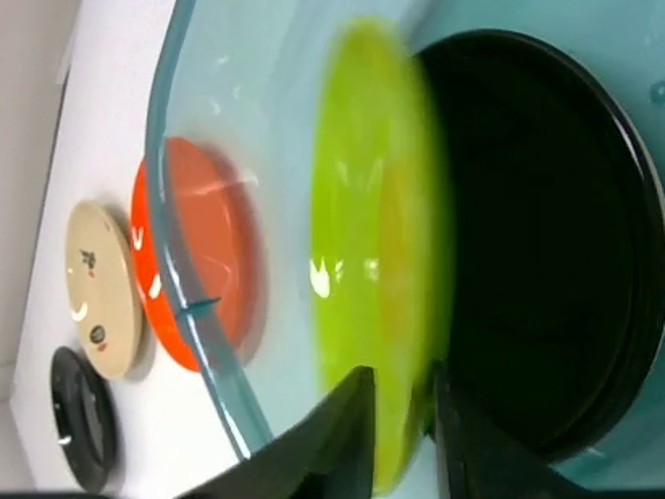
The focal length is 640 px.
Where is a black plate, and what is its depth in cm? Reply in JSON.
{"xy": [562, 289], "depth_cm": 18.4}
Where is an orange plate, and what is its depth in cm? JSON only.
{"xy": [218, 230], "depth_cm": 36.8}
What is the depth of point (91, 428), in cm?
60.1
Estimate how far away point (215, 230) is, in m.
0.371
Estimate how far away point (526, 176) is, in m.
0.188
